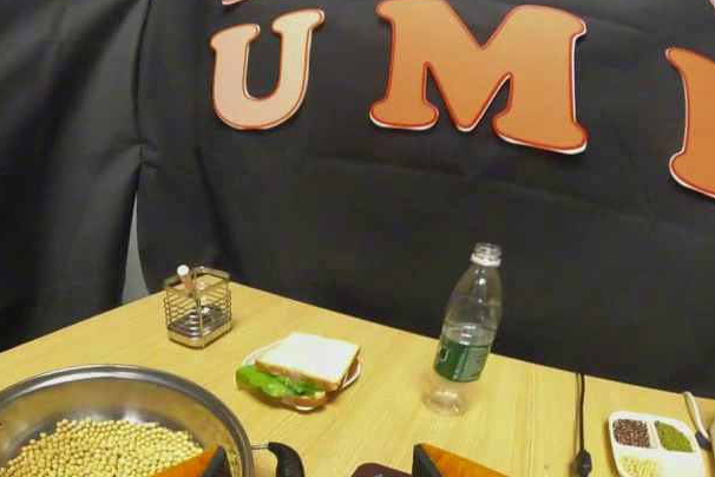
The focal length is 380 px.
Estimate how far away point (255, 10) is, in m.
0.58
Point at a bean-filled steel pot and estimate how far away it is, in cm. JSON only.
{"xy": [99, 392], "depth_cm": 32.0}
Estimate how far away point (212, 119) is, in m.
0.74
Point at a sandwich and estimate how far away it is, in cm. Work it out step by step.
Position in the image: (299, 371)
Endpoints: (254, 361), (345, 378)
Size in the image = √((345 − 254)² + (378 − 361)²) = 93 px
Real size ≈ 11.3 cm
Distance from the camera = focal length × real size / size in the image = 380 × 11.3 / 93 = 46.2 cm
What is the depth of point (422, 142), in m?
0.56
